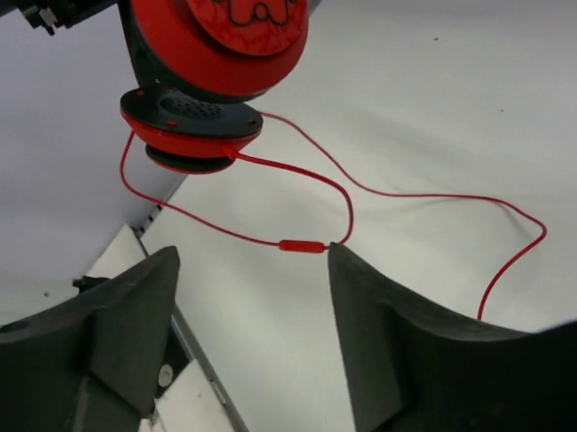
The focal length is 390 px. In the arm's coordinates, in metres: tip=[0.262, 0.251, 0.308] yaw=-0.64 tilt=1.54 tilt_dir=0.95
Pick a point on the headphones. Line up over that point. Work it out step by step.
Headphones: pixel (222, 29)
Going straight down, the gripper lands at: (455, 386)
Offset right in the image: about 0.023 m (as if seen from straight overhead; perspective puts the point's pixel left of the landing spot)
Offset up in the image: about 0.067 m
Image right, in the arm's axes = (cos(yaw), sin(yaw)) = (cos(-0.64), sin(-0.64)) = (0.802, -0.597)
Image up, in the arm's axes = (-sin(yaw), cos(yaw)) = (0.597, 0.802)
Move = offset right * image right + offset up * image up = 0.023 * (0.802, -0.597) + 0.067 * (0.597, 0.802) = (0.058, 0.040) m
Goal = tip + move = (0.262, 0.251) + (0.058, 0.040) = (0.320, 0.291) m
Length of the move = sqrt(0.058^2 + 0.040^2) = 0.070 m
Already lined up (within 0.02 m)? 0.070 >= 0.02, so no
